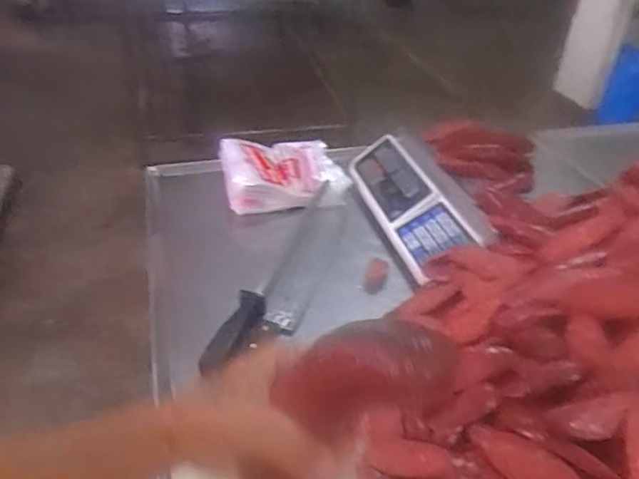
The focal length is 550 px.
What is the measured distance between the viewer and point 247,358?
299 millimetres

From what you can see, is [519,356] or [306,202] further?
[306,202]

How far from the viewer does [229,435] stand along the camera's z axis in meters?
0.285

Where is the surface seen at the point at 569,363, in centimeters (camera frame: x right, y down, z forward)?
(22.5, 11.2, 49.5)

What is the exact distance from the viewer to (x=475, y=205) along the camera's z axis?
0.747 m

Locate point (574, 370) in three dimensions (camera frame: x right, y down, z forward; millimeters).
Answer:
(227, 117, 490)

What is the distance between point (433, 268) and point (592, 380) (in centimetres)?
26.5

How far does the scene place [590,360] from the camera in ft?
1.600

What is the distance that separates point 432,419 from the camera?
0.519 m

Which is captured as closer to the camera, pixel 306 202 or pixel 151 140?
pixel 306 202

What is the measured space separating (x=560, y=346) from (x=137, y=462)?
38.5cm

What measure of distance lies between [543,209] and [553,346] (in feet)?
0.903

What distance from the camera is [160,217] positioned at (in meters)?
1.041

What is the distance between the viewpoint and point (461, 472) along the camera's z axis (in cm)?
46.5

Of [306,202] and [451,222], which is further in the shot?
[306,202]

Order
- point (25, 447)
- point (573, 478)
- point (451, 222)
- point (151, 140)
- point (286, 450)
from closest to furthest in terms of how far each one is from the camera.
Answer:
point (286, 450) < point (25, 447) < point (573, 478) < point (451, 222) < point (151, 140)

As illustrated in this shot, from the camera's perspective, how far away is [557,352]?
506mm

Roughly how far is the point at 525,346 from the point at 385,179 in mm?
434

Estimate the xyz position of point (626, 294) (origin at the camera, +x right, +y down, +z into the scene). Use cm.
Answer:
(28.6, 5.1, 51.3)

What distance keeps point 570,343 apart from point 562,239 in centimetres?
15.7

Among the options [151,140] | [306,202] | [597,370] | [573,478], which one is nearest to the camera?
[573,478]

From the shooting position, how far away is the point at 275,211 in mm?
877

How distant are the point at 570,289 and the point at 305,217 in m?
0.447
